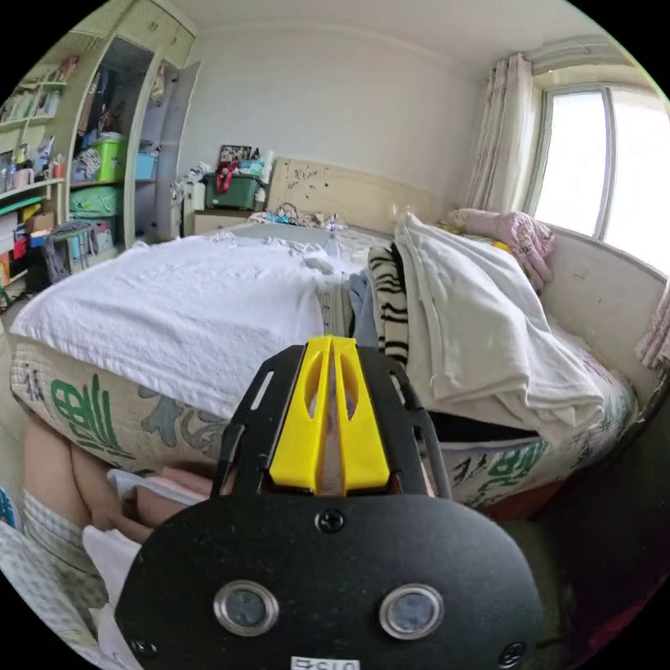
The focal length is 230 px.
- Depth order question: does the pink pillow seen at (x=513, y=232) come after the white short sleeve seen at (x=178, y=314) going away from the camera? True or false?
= True.
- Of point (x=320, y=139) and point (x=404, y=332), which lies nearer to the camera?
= point (x=404, y=332)
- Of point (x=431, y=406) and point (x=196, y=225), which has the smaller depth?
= point (x=431, y=406)
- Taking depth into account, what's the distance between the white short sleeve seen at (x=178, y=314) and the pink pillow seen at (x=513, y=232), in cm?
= 170.4
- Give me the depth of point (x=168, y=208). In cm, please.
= 207.2
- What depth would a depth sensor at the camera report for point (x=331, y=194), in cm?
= 234.8
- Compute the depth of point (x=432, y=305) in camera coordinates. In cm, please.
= 28.1
